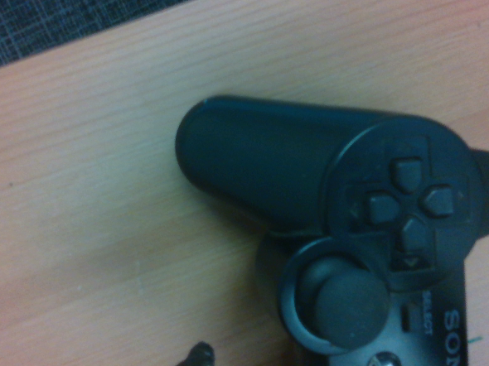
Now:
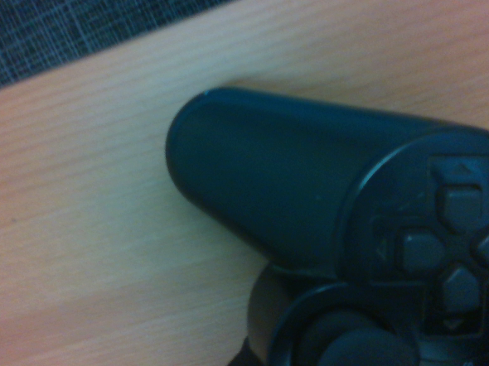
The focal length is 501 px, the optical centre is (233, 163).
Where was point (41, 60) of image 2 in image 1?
out of view
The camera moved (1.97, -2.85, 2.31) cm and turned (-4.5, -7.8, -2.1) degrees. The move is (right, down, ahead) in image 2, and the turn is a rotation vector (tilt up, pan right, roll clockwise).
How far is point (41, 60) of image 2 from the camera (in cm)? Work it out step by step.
Match in image 1: out of view, so can't triangulate
Depth by eye ≈ 62.4 cm
